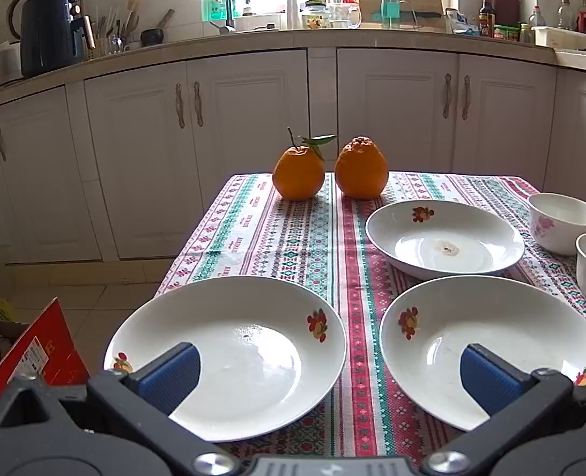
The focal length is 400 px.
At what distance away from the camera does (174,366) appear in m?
0.12

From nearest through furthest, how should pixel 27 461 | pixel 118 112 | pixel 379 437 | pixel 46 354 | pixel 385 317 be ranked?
pixel 27 461, pixel 379 437, pixel 385 317, pixel 46 354, pixel 118 112

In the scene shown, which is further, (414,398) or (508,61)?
(508,61)

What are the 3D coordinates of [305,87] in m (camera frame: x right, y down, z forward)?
(0.032, -0.453, 1.142)

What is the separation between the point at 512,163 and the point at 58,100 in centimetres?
157.6

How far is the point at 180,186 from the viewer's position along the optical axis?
1.29 m

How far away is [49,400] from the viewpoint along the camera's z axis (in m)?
0.07

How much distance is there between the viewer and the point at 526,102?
1.11 metres

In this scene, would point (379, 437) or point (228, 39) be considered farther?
point (228, 39)

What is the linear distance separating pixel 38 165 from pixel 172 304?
1.29 meters

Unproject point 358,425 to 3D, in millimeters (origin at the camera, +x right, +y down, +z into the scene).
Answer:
(42, 124, 241)

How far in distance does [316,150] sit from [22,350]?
672mm

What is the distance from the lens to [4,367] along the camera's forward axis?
1.904ft

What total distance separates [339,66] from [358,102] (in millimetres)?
127

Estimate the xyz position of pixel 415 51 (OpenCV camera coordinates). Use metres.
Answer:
(0.357, -0.567, 1.073)

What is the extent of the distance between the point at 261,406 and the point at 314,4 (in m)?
1.52

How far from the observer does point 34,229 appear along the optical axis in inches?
54.24

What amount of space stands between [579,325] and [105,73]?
1334 millimetres

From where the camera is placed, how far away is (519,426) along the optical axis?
0.208ft

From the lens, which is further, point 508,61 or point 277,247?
point 508,61

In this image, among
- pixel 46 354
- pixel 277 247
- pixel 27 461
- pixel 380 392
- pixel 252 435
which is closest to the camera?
pixel 27 461

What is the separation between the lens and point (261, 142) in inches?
48.17

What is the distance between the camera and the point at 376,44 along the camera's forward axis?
41.36 inches
